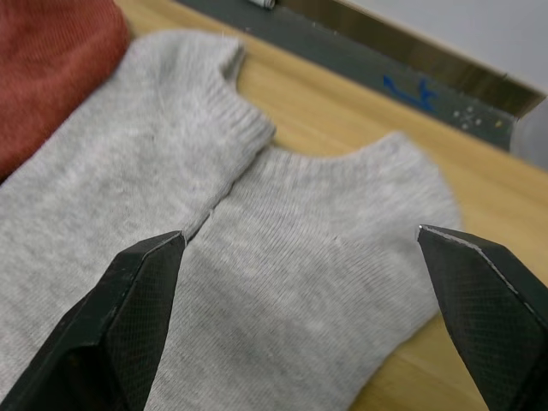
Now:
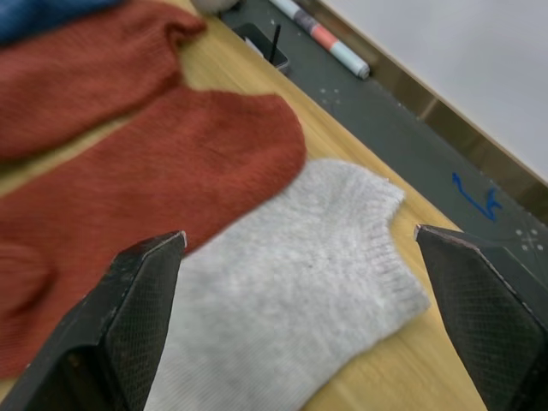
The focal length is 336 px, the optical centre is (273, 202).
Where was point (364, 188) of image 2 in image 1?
[198, 49]
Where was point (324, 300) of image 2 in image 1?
[170, 163]
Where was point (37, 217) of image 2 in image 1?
out of view
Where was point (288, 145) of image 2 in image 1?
[107, 29]
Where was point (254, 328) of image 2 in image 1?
[101, 210]
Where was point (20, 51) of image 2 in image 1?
out of view
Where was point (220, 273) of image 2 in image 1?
[56, 172]
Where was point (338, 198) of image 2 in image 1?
[172, 65]
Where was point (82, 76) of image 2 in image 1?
out of view
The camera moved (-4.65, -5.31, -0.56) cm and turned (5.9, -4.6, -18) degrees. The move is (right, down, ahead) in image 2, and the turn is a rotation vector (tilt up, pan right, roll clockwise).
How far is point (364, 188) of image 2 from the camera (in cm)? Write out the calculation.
In image 1: (198, 49)
Lens distortion: small
Without the rotation = (198, 49) rotated by (-5.9, 4.6, 18) degrees = (271, 79)
Parallax in y = 79 - 188 = -109 px
Pixels from centre = 79 - 202 = -123 px
Depth = (focal length * move down - pixels from centre * move ahead) / parallax = (336 * (-5.31) - (-123) * (-0.56)) / (-109) = (-1784.16 - 68.88) / (-109) = -1853.04 / (-109) = 17.0 cm
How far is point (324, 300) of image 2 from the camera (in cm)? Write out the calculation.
In image 1: (170, 163)
Lens distortion: small
Without the rotation = (170, 163) rotated by (-5.9, 4.6, 18) degrees = (211, 173)
Parallax in y = 173 - 300 = -127 px
Pixels from centre = 173 - 202 = -29 px
Depth = (focal length * move down - pixels from centre * move ahead) / parallax = (336 * (-5.31) - (-29) * (-0.56)) / (-127) = (-1784.16 - 16.24) / (-127) = -1800.4 / (-127) = 14.2 cm
